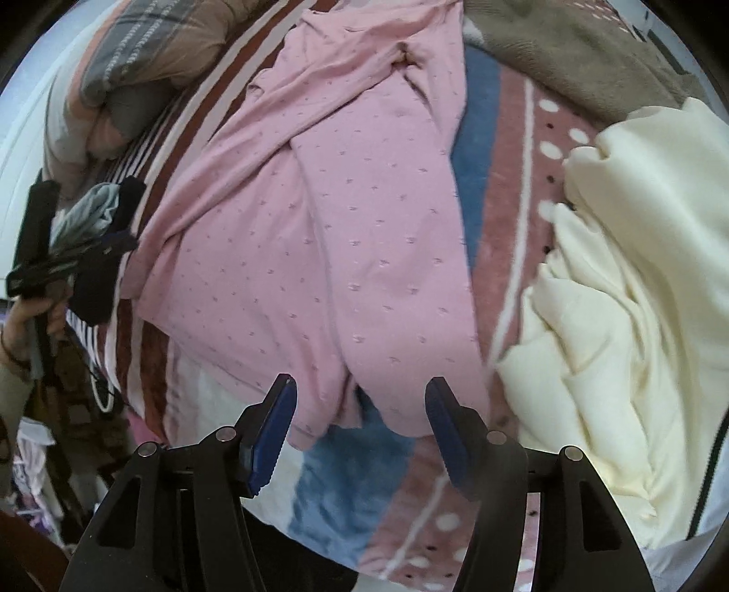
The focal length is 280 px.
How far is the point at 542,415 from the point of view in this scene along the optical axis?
12.5 cm

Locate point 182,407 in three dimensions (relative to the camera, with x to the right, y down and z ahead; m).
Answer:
(-0.202, 0.112, 0.263)

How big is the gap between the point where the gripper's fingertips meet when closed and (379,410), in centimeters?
5.0

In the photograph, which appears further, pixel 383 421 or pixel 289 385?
pixel 383 421

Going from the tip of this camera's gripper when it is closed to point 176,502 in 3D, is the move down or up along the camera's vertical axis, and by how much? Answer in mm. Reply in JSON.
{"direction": "down", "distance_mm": 21}

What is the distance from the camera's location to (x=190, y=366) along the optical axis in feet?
0.843

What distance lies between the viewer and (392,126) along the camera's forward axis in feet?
0.623

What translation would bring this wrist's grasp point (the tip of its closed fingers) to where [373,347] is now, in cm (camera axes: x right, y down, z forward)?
(0.8, -1.5, 3.6)

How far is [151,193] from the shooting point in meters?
0.349

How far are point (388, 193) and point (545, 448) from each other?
7.64 inches

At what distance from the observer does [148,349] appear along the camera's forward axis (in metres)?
0.295

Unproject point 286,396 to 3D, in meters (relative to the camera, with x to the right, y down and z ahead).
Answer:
(-0.028, 0.033, 0.102)

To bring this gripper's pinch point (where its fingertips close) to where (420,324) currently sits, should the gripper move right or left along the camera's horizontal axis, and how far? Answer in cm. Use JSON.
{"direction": "right", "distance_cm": 3.6}

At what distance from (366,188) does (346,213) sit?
0.079ft

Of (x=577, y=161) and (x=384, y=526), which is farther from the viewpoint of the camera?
(x=384, y=526)

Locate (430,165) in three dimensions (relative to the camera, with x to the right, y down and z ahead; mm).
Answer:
(50, -101, 172)

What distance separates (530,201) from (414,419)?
0.558ft

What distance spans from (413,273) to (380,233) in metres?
0.034

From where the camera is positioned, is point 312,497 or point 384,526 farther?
point 312,497

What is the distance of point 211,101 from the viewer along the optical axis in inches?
13.41

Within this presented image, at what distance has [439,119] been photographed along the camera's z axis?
0.573 feet

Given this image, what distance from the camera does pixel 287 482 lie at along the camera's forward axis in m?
0.210

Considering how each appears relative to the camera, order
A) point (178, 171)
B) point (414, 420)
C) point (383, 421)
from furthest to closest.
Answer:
1. point (178, 171)
2. point (383, 421)
3. point (414, 420)

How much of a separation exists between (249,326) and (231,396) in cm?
7.0

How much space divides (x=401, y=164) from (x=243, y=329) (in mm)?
185

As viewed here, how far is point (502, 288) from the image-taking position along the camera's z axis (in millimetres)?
166

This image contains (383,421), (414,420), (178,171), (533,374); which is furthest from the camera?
(178,171)
